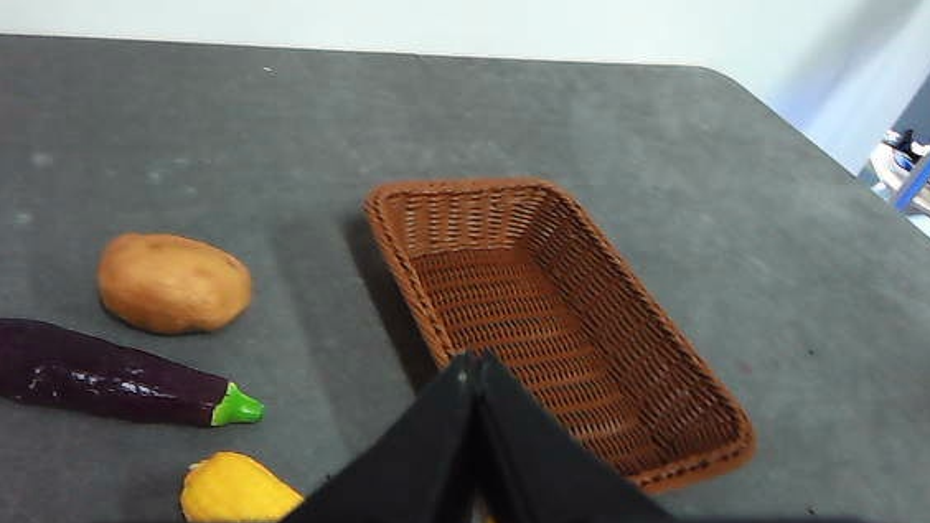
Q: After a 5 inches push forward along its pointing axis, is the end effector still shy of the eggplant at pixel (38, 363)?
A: yes
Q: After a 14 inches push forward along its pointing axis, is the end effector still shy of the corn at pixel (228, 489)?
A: no
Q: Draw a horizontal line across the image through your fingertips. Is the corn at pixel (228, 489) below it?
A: Yes.
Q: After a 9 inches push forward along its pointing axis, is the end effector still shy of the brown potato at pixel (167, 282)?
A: yes
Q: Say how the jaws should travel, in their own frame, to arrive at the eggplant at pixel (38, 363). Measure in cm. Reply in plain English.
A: The TCP reaches the eggplant at pixel (38, 363) after a tool-frame translation of 23.7 centimetres left, 14.2 centimetres down and 24.3 centimetres forward.
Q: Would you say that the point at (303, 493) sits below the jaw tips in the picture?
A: Yes.
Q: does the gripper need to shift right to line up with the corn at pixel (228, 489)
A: no
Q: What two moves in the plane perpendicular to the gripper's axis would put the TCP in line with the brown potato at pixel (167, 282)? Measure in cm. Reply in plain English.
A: To center the brown potato at pixel (167, 282) on the tool axis, the gripper moves 18.8 centimetres left and 12.2 centimetres down.
